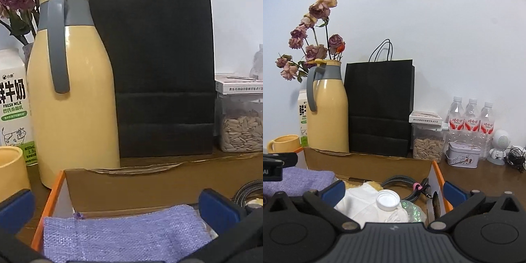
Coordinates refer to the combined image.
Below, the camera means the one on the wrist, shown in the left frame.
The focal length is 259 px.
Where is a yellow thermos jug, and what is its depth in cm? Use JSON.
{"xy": [74, 90], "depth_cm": 34.6}
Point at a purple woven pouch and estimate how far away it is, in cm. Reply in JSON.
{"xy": [126, 238], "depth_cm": 20.0}
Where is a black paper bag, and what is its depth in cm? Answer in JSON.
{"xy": [160, 70], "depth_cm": 47.3}
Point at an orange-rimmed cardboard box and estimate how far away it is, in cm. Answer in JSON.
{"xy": [50, 201], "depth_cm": 23.8}
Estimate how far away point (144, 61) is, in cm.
47.4
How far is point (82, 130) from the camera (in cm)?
36.5
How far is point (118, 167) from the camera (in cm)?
42.8
